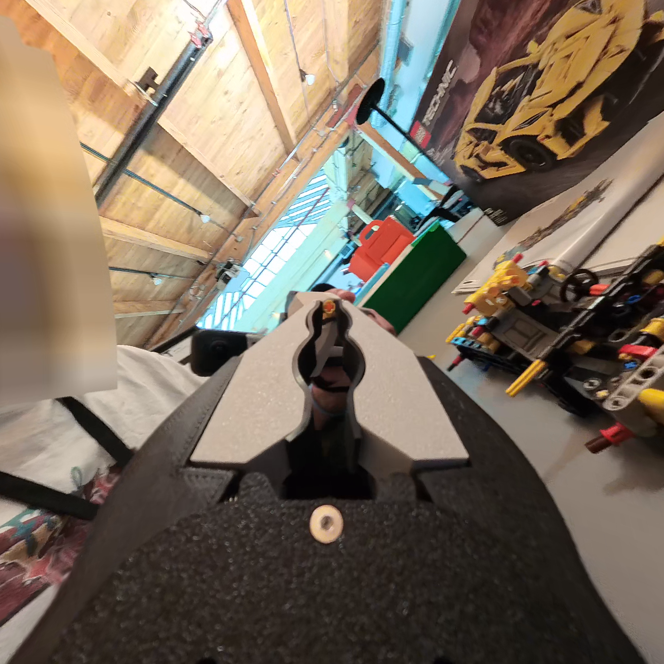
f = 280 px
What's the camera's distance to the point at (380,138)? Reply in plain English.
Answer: 496.0 cm or so.
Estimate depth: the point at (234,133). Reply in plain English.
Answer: It's about 373.2 cm away.
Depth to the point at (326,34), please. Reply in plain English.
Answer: Its depth is about 381.3 cm.
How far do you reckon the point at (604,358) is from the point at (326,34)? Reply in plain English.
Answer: Just about 549.5 cm.
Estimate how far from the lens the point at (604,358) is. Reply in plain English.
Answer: 15.3 cm, roughly.
